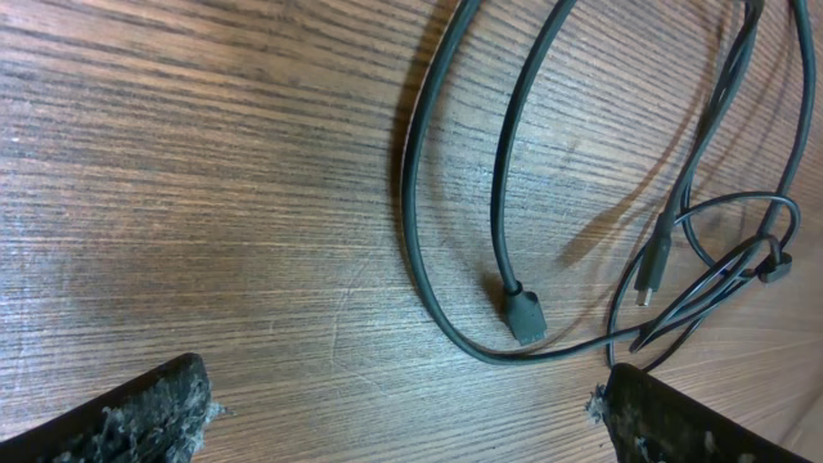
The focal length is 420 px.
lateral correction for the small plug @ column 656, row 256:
right
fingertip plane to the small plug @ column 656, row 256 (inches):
3.3
